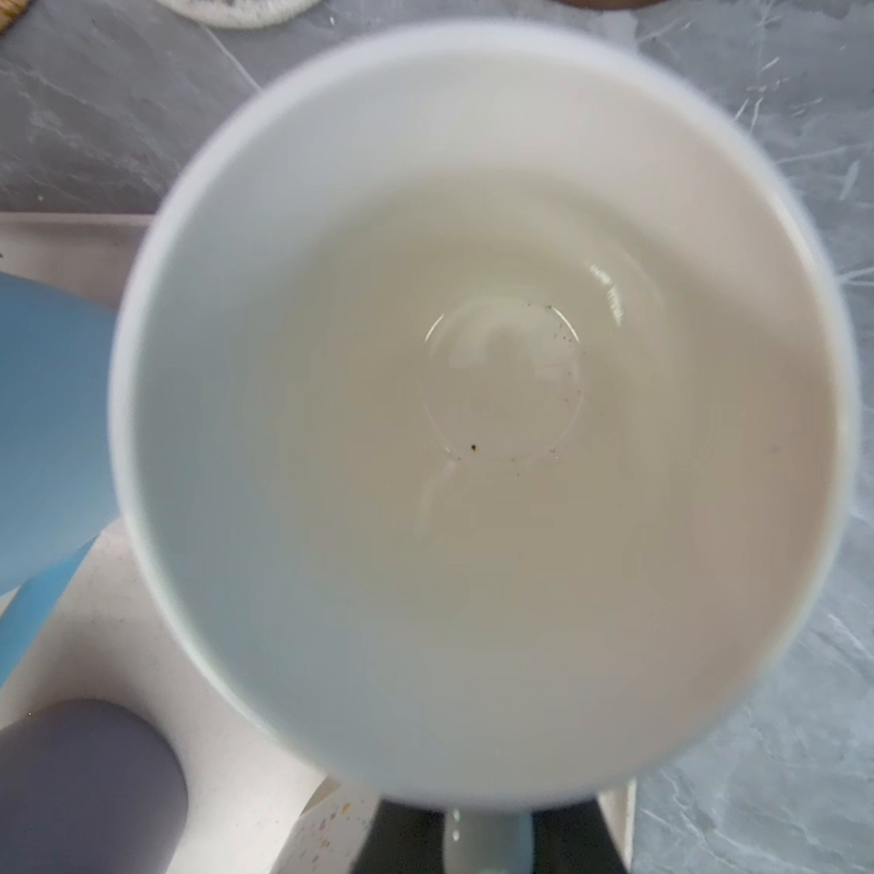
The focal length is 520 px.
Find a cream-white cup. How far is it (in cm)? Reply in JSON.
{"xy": [500, 726], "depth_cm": 7.1}
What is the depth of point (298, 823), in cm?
15.9
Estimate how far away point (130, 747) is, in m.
0.187
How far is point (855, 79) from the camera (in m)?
0.156
